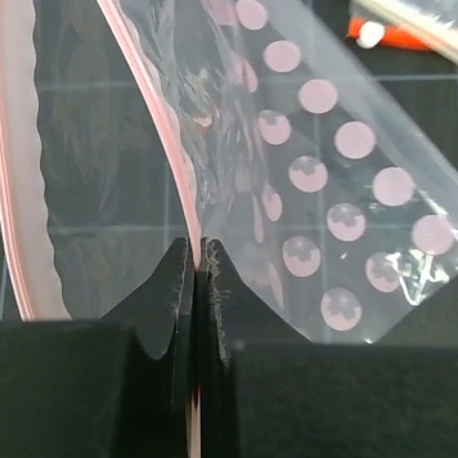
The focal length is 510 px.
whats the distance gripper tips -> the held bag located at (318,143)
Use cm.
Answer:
Approx. 22.0 cm
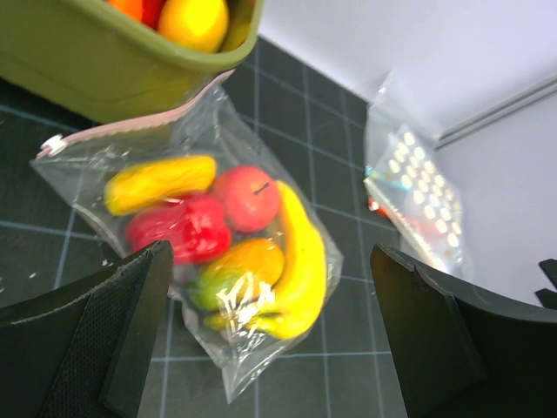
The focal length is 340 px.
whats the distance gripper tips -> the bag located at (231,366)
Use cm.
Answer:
Approx. 21.1 cm
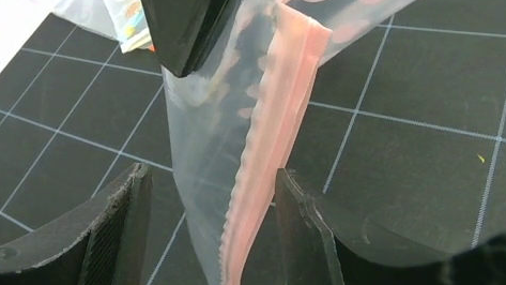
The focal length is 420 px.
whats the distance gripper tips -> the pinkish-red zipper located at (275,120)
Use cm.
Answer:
Approx. 3.1 cm
